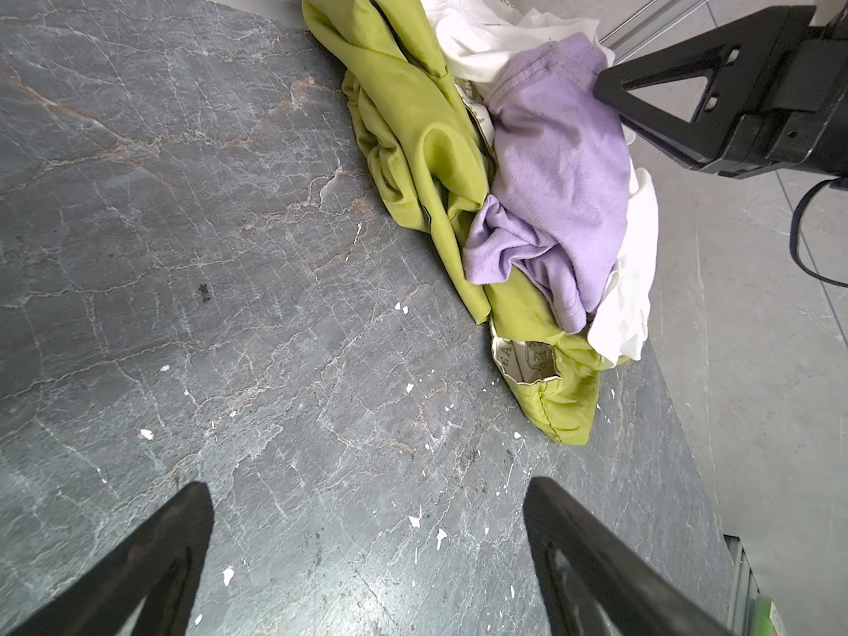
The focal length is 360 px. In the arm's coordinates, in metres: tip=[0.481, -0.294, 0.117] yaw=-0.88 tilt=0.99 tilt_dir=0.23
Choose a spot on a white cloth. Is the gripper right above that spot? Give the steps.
White cloth: pixel (617, 334)
Spot straight below the gripper: (250, 486)
Gap right in the image ≈ 0.297 m
Gap up in the image ≈ 0.107 m
Image right, in the arm's axes = (cos(yaw), sin(yaw)) = (cos(-0.88), sin(-0.88)) = (0.637, -0.771)
Image up, in the arm's axes = (-sin(yaw), cos(yaw)) = (0.771, 0.637)
Move = gap right × image right + gap up × image up = 0.297 × (0.637, -0.771) + 0.107 × (0.771, 0.637) = (0.272, -0.161) m
New position = tip + move = (0.481, -0.294) + (0.272, -0.161) = (0.753, -0.455) m
Length of the move = √(0.272² + (-0.161)²) = 0.316 m
Lined up (within 0.02 m)? 0.316 ≥ 0.02, so no
